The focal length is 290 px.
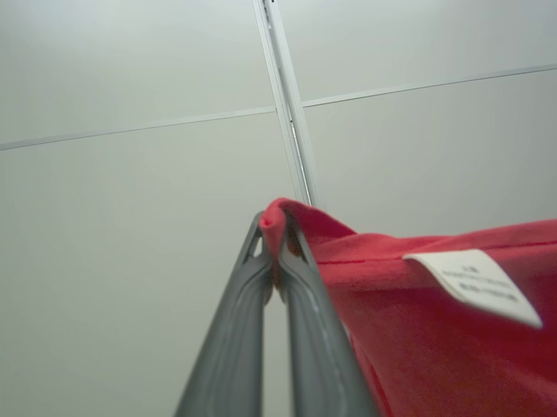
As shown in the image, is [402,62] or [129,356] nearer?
[129,356]

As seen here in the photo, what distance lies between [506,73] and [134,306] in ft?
3.177

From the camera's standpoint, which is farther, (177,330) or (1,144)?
(1,144)

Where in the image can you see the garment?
(491, 324)

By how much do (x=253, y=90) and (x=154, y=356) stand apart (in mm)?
562

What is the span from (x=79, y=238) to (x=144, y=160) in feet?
0.626

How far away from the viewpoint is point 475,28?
0.667 metres

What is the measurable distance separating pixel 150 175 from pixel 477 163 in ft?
2.283

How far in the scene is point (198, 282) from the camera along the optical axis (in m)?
0.534

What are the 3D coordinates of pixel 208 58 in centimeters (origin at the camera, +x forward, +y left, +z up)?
(63.1, 16.0, 34.2)

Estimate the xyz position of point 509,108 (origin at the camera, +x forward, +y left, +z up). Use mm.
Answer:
(636, -544, 235)

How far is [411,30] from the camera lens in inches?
26.04

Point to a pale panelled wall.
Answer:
[85, 202]

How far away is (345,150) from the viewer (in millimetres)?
607

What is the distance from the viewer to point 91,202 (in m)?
0.550

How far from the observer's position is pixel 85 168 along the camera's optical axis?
56.3cm

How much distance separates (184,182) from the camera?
22.49 inches

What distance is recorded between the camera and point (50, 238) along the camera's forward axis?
0.530 m

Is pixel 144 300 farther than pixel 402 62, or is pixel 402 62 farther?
pixel 402 62
